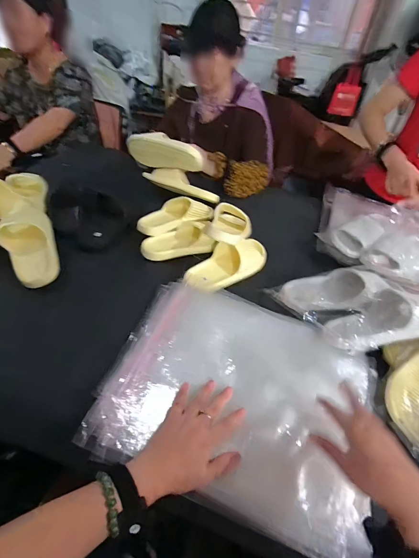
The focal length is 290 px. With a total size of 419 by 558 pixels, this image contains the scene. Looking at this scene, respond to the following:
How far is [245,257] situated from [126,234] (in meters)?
0.327

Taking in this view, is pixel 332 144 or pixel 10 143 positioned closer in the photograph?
pixel 10 143

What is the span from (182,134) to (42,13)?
0.734m

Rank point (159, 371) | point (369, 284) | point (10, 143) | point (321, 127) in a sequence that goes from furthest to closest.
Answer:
1. point (321, 127)
2. point (10, 143)
3. point (369, 284)
4. point (159, 371)

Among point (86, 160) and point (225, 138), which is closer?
point (225, 138)

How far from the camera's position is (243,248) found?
0.706 meters

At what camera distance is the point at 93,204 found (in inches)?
31.09

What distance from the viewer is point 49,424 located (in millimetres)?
663

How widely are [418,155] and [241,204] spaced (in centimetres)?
54.5

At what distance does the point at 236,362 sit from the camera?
0.527 meters

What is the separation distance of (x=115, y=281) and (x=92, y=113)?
3.292 ft

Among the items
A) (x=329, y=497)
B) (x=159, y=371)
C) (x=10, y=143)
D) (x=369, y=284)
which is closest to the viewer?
(x=329, y=497)

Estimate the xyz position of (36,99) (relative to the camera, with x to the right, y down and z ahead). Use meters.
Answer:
(-0.756, -0.784, 1.284)

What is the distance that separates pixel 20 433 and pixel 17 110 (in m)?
1.341

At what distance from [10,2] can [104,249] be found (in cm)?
105.3

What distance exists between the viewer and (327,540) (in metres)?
0.377

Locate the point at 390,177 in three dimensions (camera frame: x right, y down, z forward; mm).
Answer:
(525, -293, 853)

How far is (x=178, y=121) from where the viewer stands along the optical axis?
113.8cm

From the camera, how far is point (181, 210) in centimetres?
88.7

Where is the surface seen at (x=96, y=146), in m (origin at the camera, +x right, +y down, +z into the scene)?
(-0.558, -0.657, 1.457)

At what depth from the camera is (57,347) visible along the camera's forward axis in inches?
26.23

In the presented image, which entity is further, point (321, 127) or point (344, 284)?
point (321, 127)

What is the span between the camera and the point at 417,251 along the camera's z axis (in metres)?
0.725
